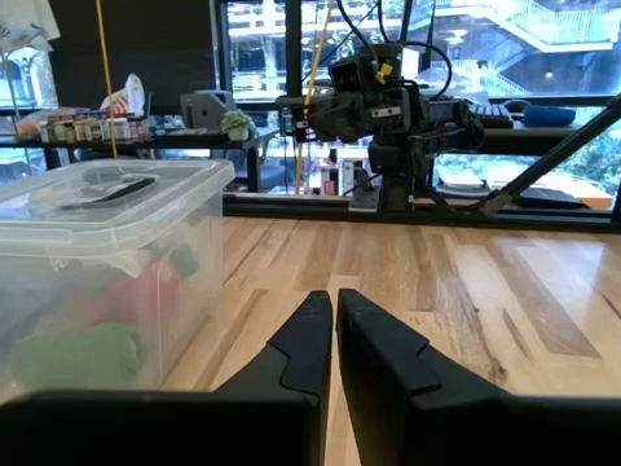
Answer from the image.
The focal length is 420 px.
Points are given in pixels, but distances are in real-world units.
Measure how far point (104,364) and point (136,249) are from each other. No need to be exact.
114 millimeters.

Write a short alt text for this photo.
A gripper's dark fingers reach over a wooden tabletop beside a clear plastic bin, with a robot arm and large windows beyond.

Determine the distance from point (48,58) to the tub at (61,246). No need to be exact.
4673 millimeters.

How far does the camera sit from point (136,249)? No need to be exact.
281 millimeters.

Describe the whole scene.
Two dark gripper fingers extend over a striped wooden tabletop, with a lidded translucent bin holding red and green items on the left. A black robotic arm with cables stands at the far side of the table. Behind it are cluttered surfaces, a small potted plant and large windows looking out on greenery and an outdoor stairway.

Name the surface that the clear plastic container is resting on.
A wooden tabletop

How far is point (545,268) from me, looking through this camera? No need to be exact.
580 millimeters.

